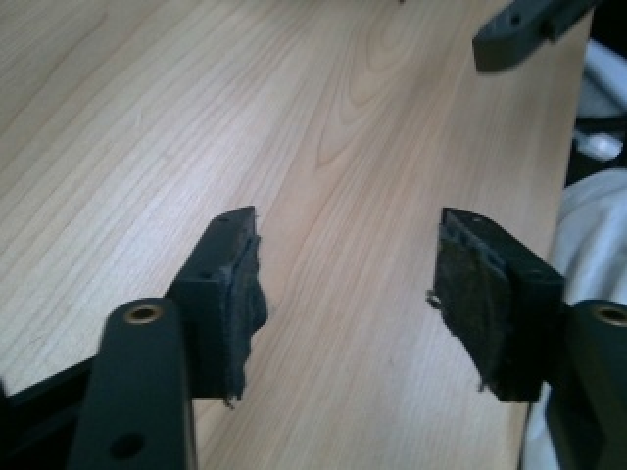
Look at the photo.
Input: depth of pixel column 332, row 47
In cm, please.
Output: 24.1 cm or so.
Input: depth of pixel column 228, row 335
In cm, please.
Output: 7.6 cm or so.
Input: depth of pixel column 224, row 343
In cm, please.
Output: 7.6 cm or so.
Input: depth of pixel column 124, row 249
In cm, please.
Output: 16.3 cm or so.
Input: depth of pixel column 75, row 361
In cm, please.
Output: 14.3 cm or so.
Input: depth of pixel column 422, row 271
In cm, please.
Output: 19.8 cm or so.
